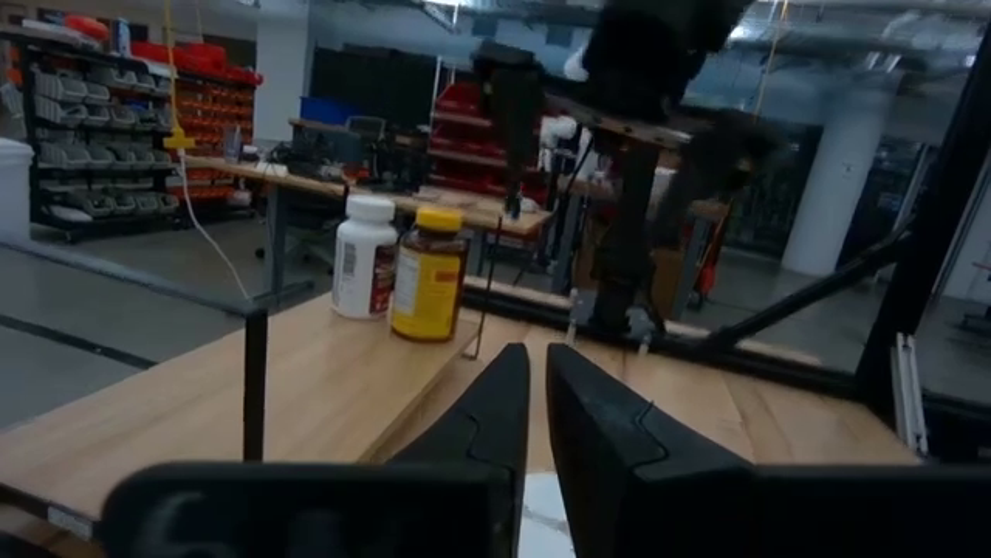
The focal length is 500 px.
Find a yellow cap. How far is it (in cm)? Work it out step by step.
Position in the image: (438, 219)
Edge pixels: (417, 217), (460, 221)
Size in the image = sqrt((460 - 417)^2 + (221 - 217)^2) = 43 px
Real size ≈ 4.4 cm
Distance = focal length * real size / size in the image = 500 * 4.4 / 43 = 51.2 cm
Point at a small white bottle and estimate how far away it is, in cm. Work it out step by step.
Position in the image: (366, 233)
Edge pixels: (361, 318), (369, 196)
Size in the image = sqrt((369 - 361)^2 + (318 - 196)^2) = 122 px
Real size ≈ 13.3 cm
Distance = focal length * real size / size in the image = 500 * 13.3 / 122 = 54.5 cm
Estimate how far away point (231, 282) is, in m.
3.050
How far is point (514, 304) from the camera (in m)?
0.814
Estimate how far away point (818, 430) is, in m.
0.595
